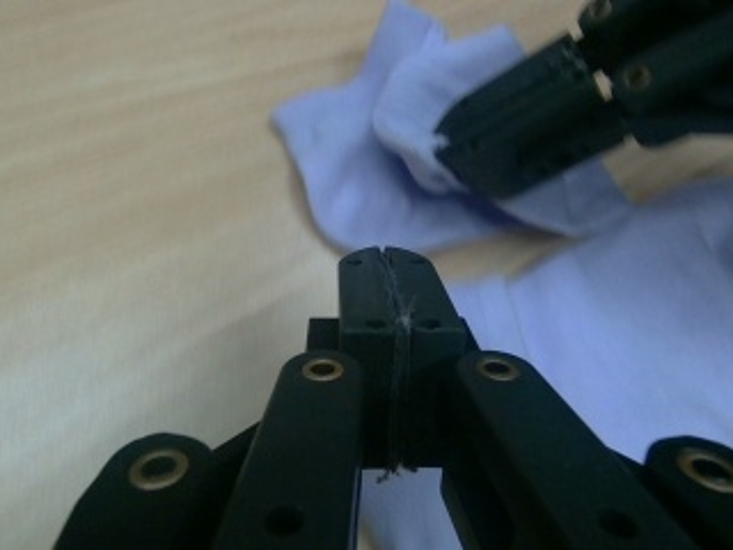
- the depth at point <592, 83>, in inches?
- about 4.5 in
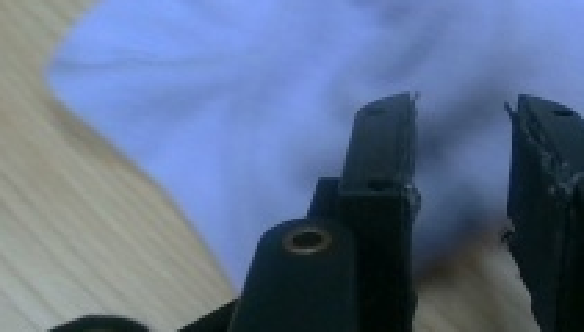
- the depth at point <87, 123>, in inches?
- about 5.9 in
